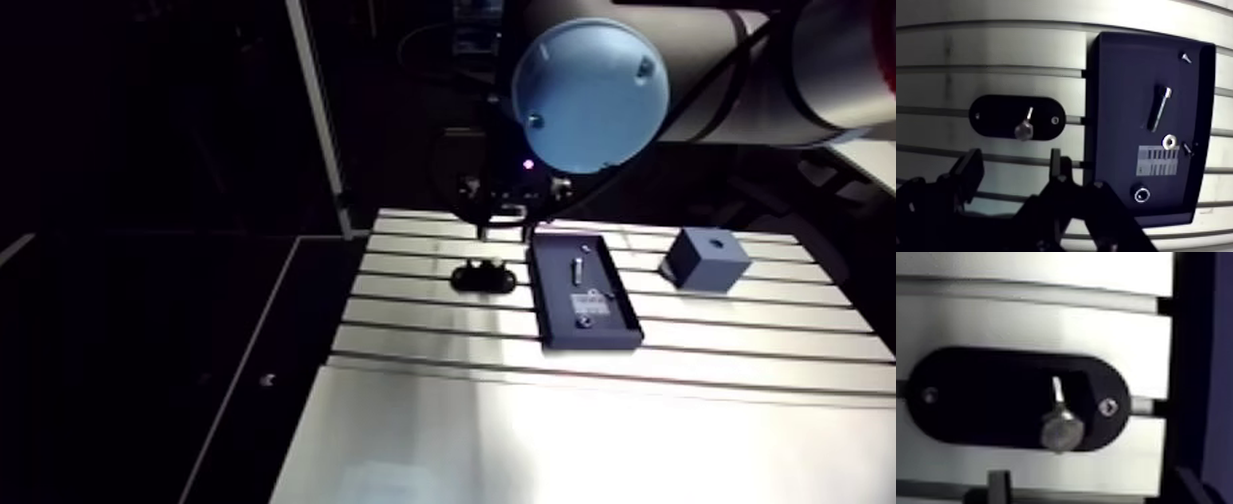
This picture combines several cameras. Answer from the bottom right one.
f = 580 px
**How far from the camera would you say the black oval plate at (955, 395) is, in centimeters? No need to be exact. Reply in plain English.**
The camera is 26 centimetres from the black oval plate at (955, 395).

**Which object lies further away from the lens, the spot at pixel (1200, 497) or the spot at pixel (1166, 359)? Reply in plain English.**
I'd go with the spot at pixel (1166, 359).

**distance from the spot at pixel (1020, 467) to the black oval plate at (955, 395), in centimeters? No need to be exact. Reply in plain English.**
It's about 5 centimetres.

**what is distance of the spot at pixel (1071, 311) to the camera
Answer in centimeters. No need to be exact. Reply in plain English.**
About 27 centimetres.

